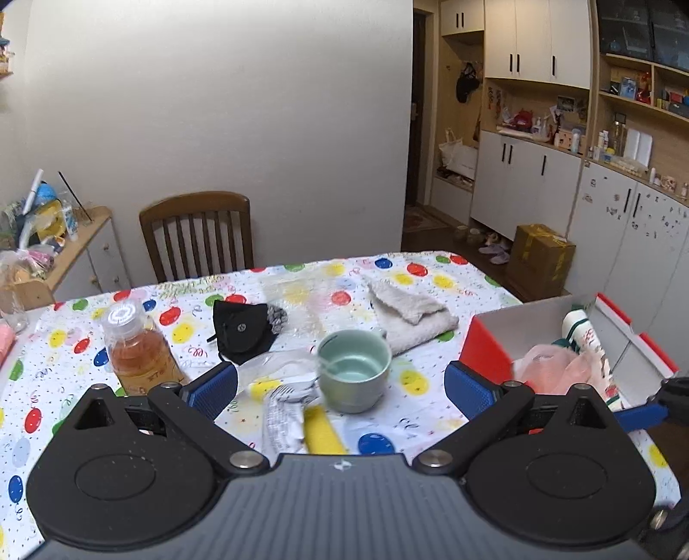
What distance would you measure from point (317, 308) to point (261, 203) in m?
0.833

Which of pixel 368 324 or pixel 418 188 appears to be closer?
pixel 368 324

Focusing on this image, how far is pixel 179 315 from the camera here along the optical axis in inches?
20.73

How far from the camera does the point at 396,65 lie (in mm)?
1120

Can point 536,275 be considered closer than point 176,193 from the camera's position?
No

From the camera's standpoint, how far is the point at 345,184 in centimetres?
133.3

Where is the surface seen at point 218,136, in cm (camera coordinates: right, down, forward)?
(-45.8, -56.0, 105.0)

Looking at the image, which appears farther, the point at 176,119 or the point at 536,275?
the point at 536,275

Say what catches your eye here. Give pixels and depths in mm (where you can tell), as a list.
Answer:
- pink mesh pouf [547,366]
- wooden chair [198,233]: 1197 mm
- pale green cup [353,371]: 416 mm
- folded white towel [409,308]: 520 mm
- rolled green-trimmed cloth [579,330]: 363 mm
- tea bottle [138,349]: 239 mm

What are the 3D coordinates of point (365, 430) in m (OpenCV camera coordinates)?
(0.028, 0.168, 0.353)

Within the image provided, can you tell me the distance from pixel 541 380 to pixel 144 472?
0.369 m

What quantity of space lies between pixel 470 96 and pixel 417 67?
0.592 metres

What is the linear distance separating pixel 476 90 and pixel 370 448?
3254 mm

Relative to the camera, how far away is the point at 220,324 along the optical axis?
1.608ft

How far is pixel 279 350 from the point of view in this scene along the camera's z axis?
46.9cm

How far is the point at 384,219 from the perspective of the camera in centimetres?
149.1

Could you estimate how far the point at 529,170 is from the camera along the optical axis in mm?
1936

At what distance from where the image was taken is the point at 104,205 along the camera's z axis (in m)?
0.988
